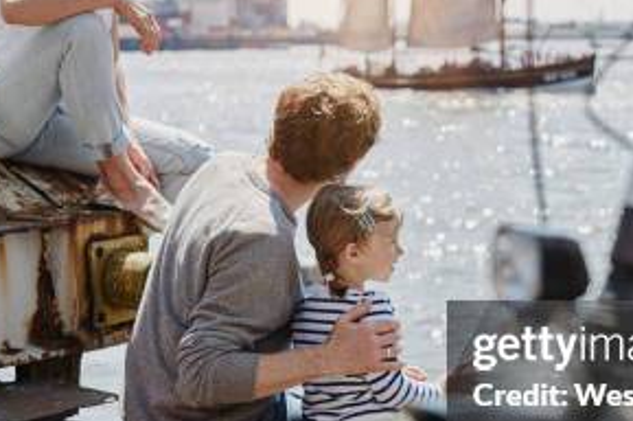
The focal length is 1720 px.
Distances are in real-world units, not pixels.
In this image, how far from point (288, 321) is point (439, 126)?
2711 inches

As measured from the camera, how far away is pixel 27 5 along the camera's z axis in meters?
6.28

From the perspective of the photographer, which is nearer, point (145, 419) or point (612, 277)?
point (612, 277)

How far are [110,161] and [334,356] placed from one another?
1.77 m

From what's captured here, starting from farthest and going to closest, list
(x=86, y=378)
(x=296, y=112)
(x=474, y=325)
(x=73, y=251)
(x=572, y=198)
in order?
(x=572, y=198) → (x=86, y=378) → (x=73, y=251) → (x=296, y=112) → (x=474, y=325)

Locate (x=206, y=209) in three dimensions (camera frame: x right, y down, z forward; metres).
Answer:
(-0.34, 0.00, 5.28)

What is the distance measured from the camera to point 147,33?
6581 mm

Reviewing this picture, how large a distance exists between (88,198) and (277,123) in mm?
1646

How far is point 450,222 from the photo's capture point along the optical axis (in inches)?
1486

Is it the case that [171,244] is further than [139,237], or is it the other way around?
[139,237]

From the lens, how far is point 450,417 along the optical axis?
6.73 feet

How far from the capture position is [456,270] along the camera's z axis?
29.3 m

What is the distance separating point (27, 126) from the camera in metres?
6.68

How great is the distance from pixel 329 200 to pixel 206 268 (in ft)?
1.40

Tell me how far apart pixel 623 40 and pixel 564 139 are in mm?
64141

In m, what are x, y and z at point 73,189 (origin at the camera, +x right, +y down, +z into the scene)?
(-0.94, -0.08, 6.66)

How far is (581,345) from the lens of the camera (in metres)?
2.15

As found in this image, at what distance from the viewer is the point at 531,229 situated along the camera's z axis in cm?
211

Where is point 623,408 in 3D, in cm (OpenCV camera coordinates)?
(38, 24, 211)

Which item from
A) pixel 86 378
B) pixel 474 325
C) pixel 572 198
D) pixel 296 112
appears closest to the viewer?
pixel 474 325

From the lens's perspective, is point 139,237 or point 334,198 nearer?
point 334,198

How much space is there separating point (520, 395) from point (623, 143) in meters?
0.38

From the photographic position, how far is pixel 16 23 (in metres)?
6.35
